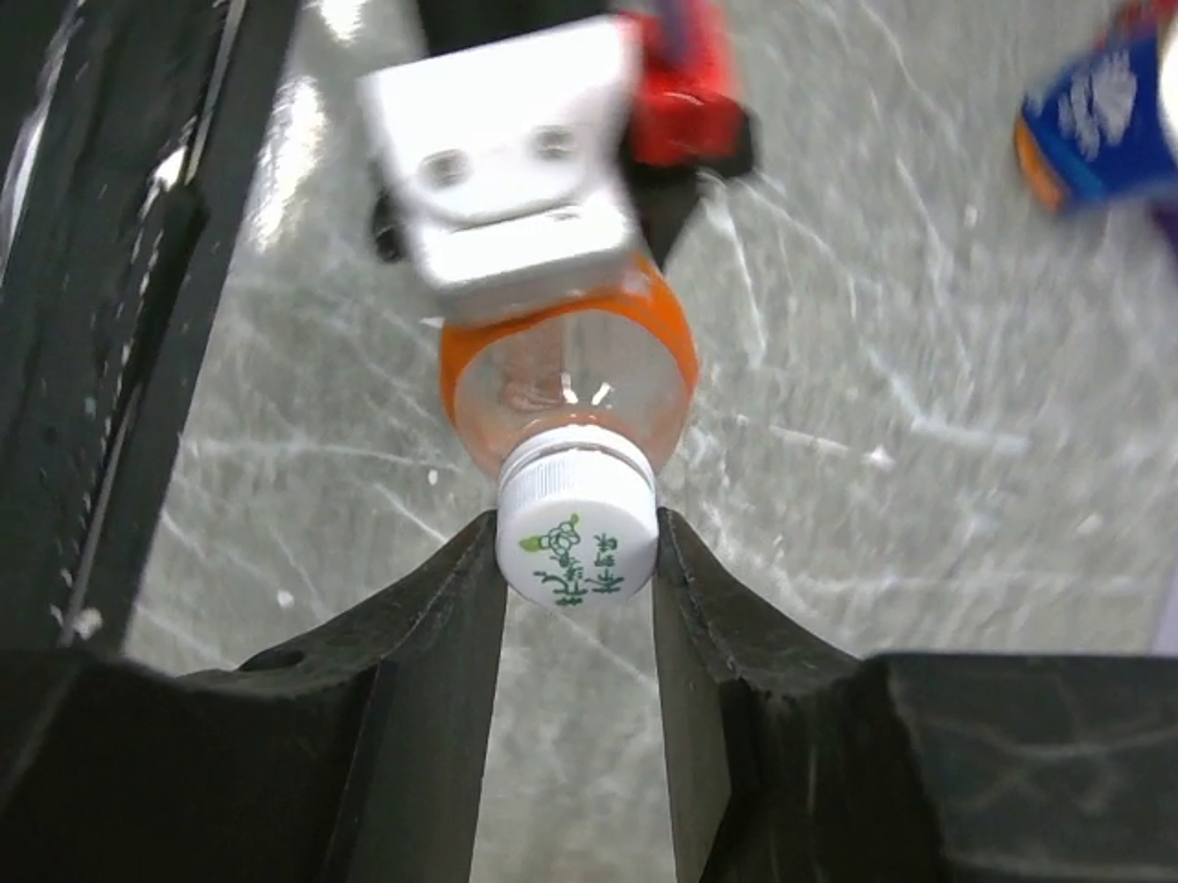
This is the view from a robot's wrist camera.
Input: Measure the width of the white cap at (578, 510) from the image. Measure in millimetres.
Output: ~28 millimetres
Input: Of the bottle at (565, 400) and the white cap at (578, 510), which lies nearer to the camera?
Output: The white cap
